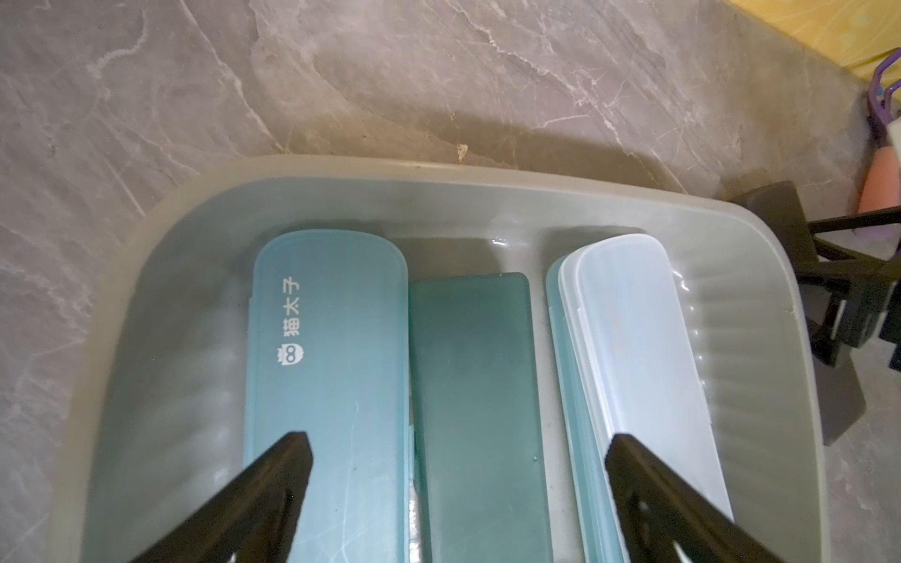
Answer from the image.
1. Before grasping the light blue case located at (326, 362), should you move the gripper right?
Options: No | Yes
No
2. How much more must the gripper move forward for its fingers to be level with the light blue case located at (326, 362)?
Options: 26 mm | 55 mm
55 mm
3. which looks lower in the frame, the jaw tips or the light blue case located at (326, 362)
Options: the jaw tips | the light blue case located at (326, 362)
the jaw tips
